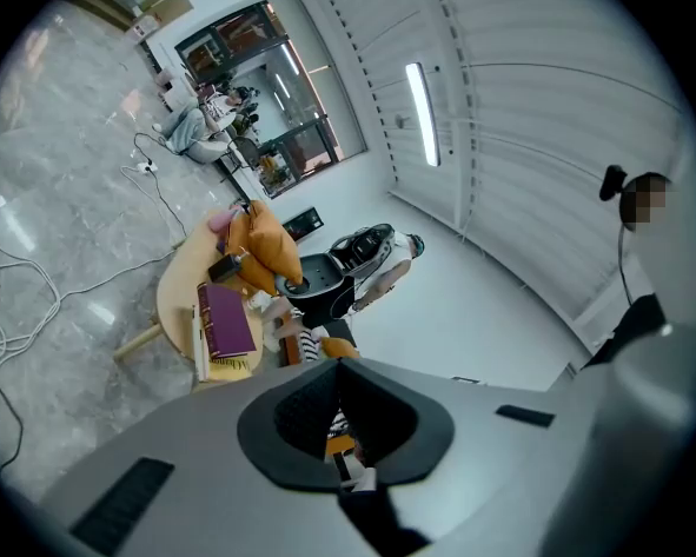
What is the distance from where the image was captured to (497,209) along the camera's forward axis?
1.73 meters

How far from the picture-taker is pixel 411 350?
176.7cm

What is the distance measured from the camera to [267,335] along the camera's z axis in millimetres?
1588

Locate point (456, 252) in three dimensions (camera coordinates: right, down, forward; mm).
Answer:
(1533, -359, 2305)

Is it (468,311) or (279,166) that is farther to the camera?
(279,166)

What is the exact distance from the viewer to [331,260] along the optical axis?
1.21 metres

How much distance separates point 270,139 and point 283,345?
3.42 metres

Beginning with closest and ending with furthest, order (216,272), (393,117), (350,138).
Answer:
(216,272) < (393,117) < (350,138)

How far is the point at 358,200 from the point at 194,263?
3557 millimetres

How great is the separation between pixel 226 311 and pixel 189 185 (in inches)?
73.32

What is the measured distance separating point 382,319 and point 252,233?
1780 mm

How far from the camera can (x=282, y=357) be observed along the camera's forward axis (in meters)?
1.59

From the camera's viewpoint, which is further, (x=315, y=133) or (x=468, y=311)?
(x=315, y=133)

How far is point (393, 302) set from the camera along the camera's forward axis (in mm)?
2203

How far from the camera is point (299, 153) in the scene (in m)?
2.89

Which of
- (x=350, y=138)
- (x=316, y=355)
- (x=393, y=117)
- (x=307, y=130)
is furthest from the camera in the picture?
(x=350, y=138)

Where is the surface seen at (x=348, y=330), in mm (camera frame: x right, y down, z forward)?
(3, 626, 2099)

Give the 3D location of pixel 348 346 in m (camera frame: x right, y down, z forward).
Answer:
(0.004, 0.626, 1.569)

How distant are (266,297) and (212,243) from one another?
1.251 ft

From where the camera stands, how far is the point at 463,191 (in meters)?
1.92

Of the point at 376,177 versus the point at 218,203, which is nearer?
the point at 218,203

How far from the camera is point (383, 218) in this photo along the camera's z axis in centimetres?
337.0

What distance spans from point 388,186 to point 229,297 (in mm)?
4012
